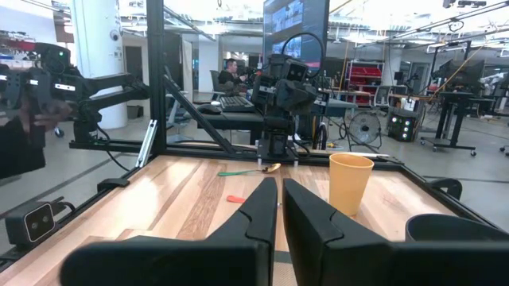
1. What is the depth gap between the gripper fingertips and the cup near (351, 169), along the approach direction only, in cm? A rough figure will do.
32cm
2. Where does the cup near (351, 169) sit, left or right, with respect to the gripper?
right
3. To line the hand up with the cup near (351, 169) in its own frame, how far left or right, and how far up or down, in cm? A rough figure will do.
16cm to the right, 15cm down
